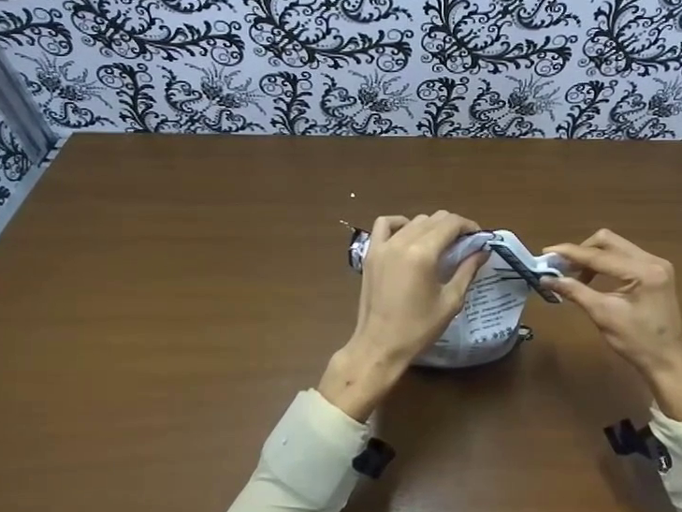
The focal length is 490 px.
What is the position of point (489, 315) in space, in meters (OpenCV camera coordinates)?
(0.138, 0.055, 0.438)

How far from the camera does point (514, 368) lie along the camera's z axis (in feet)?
1.753

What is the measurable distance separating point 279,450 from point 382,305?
0.409 ft

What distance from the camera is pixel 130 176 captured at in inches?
33.86

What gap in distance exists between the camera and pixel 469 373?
540mm

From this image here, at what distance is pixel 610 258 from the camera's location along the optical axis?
373 mm

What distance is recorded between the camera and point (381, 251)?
15.35 inches

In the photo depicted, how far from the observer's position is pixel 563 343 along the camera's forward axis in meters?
0.543

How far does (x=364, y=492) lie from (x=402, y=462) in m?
0.045

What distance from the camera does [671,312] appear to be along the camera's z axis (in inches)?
13.66

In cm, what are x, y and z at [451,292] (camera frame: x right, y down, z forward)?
(8.9, 2.9, 38.2)

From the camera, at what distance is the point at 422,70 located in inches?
28.50

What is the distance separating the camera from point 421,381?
539mm

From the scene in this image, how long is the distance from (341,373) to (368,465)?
74 millimetres

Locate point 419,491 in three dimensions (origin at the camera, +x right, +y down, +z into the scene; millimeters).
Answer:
(75, 224, 461)
